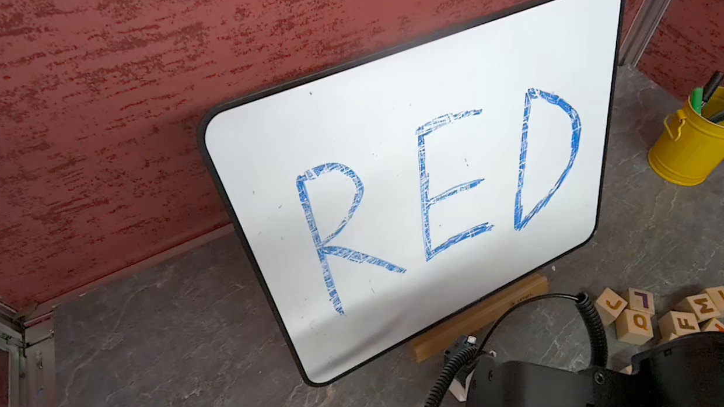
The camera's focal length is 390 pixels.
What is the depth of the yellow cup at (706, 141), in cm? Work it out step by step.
Physical size ≈ 9.8 cm
Opposite edges: (678, 109), (723, 160)
Apparent size = √((723 − 678)² + (160 − 109)²) = 68 px
Distance from the camera = focal length × physical size ÷ apparent size = 390 × 9.8 ÷ 68 = 56.2 cm
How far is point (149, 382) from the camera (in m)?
0.490
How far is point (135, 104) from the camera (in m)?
0.440
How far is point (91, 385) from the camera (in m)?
0.488
